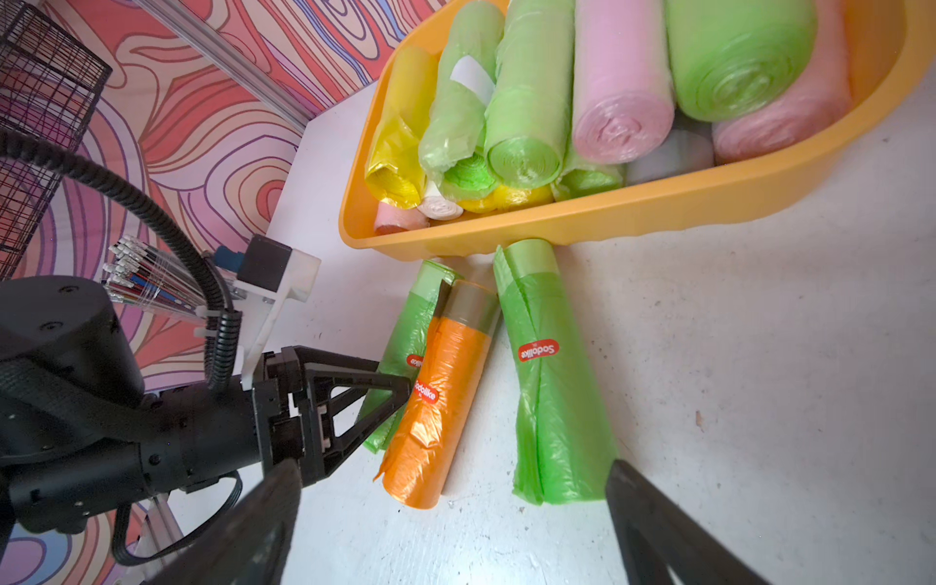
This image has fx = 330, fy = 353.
Input: How much should the hand move in the plane normal to the approach direction to point right at the storage box at pixel (608, 212)?
a) right: 79 millimetres, then down: 47 millimetres
b) left: 79 millimetres, then down: 47 millimetres
c) left: 79 millimetres, then up: 47 millimetres
d) right: 79 millimetres, then up: 47 millimetres
Output: d
